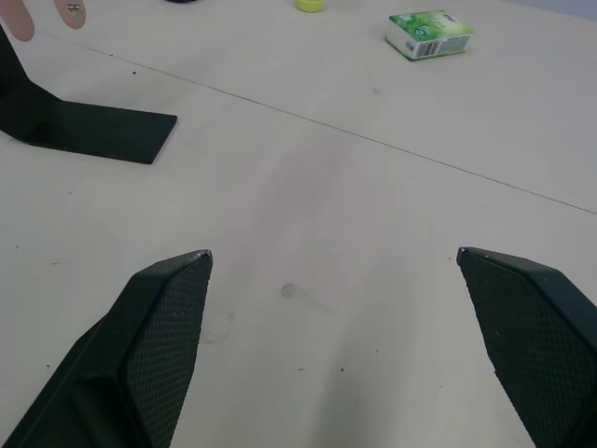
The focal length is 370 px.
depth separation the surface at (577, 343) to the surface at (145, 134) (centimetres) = 21.2
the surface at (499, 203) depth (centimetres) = 25.5
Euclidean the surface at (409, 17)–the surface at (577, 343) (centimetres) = 41.4
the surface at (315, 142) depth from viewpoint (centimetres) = 28.5
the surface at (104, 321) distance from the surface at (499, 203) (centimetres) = 26.0
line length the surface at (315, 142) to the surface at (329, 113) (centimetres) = 4.2
